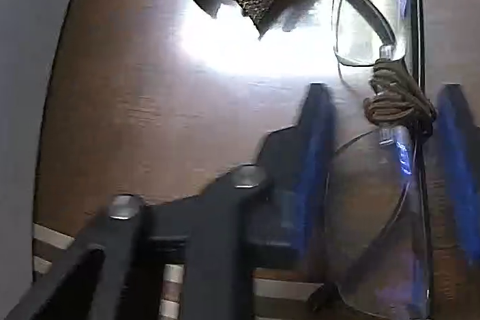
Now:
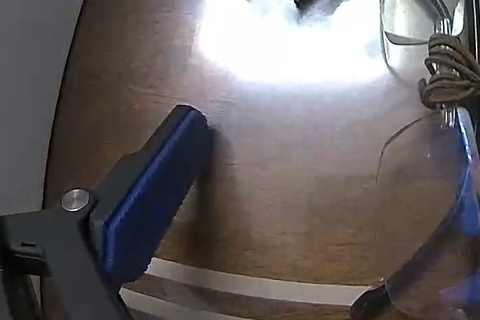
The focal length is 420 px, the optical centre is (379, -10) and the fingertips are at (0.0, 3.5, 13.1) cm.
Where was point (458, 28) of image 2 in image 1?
[401, 53]
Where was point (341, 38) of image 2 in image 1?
[297, 56]
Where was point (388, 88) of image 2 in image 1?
[340, 103]
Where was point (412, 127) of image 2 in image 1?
[361, 140]
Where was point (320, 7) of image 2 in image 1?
[278, 27]
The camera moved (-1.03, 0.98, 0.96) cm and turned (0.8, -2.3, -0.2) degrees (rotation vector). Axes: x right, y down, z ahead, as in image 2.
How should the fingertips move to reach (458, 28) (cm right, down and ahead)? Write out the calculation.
Match in image 1: (401, 53)
Lens distortion: small
Without the rotation = (401, 53) rotated by (-0.8, 2.3, 0.2) degrees = (418, 59)
Shift in x = 418 - 458 = -40 px
Pixels from centre = 418 - 379 = 39 px
Depth = (focal length * move right - pixels from centre * move ahead) / shift = (420 * (-1.03) - 39 * 0.96) / (-40) = (-432.6 - 37.44) / (-40) = -470.04 / (-40) = 11.8 cm
Right of the camera = (x - centre x) * depth / focal length = (458 - 379) * 11.8 / 420 = 2.2 cm
Down from the camera = (y - centre y) * depth / focal length = (28 - (-10)) * 11.8 / 420 = 1.1 cm
From the fingertips = (right, down, depth) - fingertips = (2.2, 1.1, 11.8) - (0.0, 3.5, 13.1) = (2.2, -2.4, -1.3) cm
Between the fingers? no
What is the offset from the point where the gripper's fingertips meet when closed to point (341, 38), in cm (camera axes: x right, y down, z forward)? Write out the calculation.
Match in image 1: (297, 56)
Lens distortion: small
Without the rotation = (297, 56) rotated by (-0.8, 2.3, 0.2) degrees = (314, 61)
Shift in x = 314 - 341 = -27 px
Pixels from centre = 314 - 379 = -65 px
Depth = (focal length * move right - pixels from centre * move ahead) / shift = (420 * (-1.03) - (-65) * 0.96) / (-27) = (-432.6 - (-62.4)) / (-27) = -370.2 / (-27) = 13.7 cm
Right of the camera = (x - centre x) * depth / focal length = (341 - 379) * 13.7 / 420 = -1.2 cm
Down from the camera = (y - centre y) * depth / focal length = (38 - (-10)) * 13.7 / 420 = 1.6 cm
From the fingertips = (right, down, depth) - fingertips = (-1.2, 1.6, 13.7) - (0.0, 3.5, 13.1) = (-1.2, -1.9, 0.6) cm
Between the fingers? maybe
